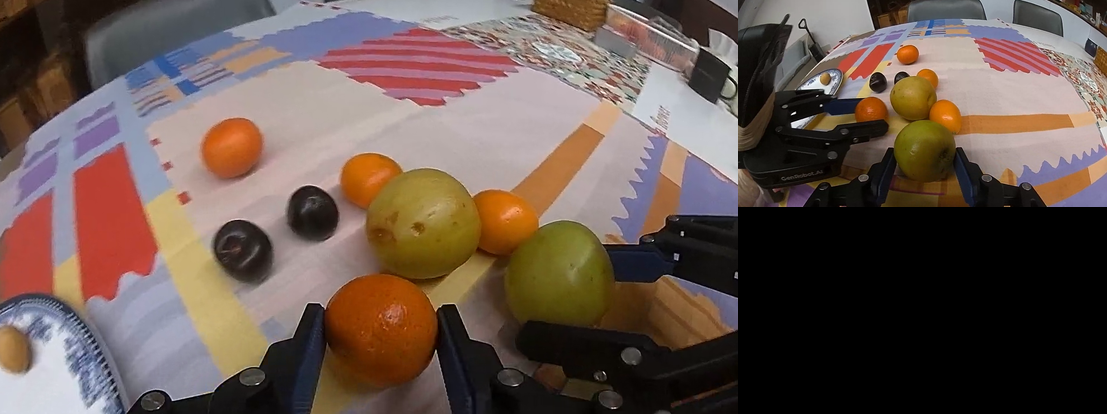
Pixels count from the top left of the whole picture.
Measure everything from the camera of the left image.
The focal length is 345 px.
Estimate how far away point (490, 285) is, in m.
0.156
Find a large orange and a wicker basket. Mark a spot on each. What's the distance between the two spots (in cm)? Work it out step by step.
Large orange: at (382, 329), depth: about 10.2 cm
Wicker basket: at (571, 3), depth: about 55.7 cm
Offset across the image: about 67.7 cm
Depth offset = 55.7 - 10.2 = 45.5 cm
Straight-line distance = sqrt(offset across the image^2 + depth offset^2) = sqrt(67.7^2 + 45.5^2) = 81.6 cm
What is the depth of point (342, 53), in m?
0.356
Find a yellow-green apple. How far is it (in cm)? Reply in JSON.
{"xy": [423, 223], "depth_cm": 12.7}
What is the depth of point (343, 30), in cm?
42.6
